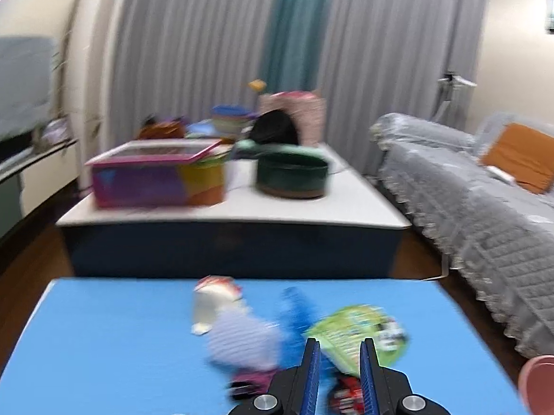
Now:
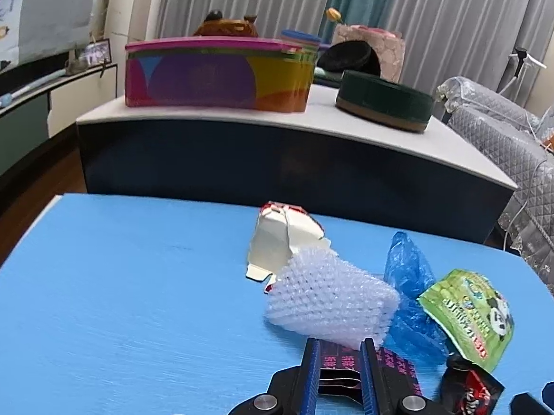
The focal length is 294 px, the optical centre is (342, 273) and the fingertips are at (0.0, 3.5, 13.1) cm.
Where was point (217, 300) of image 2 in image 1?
[173, 351]
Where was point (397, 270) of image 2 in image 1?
[286, 316]
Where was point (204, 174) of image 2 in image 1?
[157, 260]
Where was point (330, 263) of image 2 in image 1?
[243, 318]
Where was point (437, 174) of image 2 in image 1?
[335, 232]
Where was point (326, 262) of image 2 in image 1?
[240, 318]
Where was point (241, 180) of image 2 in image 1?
[185, 261]
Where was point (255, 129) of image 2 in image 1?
[186, 225]
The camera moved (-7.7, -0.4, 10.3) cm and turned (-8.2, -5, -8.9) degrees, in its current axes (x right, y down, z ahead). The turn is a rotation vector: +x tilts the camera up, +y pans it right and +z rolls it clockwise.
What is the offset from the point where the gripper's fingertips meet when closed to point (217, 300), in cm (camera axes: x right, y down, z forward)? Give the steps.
Match in image 1: (173, 351)
Lens distortion: too large to triangulate
Depth ~ 21.6 cm
Right of the camera ~ -9.9 cm
Down from the camera ~ 2.1 cm
From the fingertips = (right, down, depth) - fingertips = (-9.9, 2.1, 21.6) - (0.0, 3.5, 13.1) = (-9.9, -1.4, 8.5) cm
Between the fingers? no
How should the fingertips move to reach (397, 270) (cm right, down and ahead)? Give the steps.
Match in image 1: (286, 316)
Lens distortion: small
With the camera's turn undone = (286, 316) rotated by (8.2, 5, 8.9) degrees = (310, 266)
Parallax in x = 310 - 397 = -87 px
Pixels from centre = 310 - 342 = -32 px
Depth = (focal length * move right - pixels from centre * move ahead) / parallax = (294 * (-7.7) - (-32) * 10.3) / (-87) = (-2263.8 - (-329.6)) / (-87) = -1934.2 / (-87) = 22.2 cm
Right of the camera = (x - centre x) * depth / focal length = (397 - 342) * 22.2 / 294 = 4.2 cm
Down from the camera = (y - centre y) * depth / focal length = (270 - 273) * 22.2 / 294 = -0.2 cm
From the fingertips = (right, down, depth) - fingertips = (4.2, -0.2, 22.2) - (0.0, 3.5, 13.1) = (4.2, -3.7, 9.1) cm
Between the fingers? no
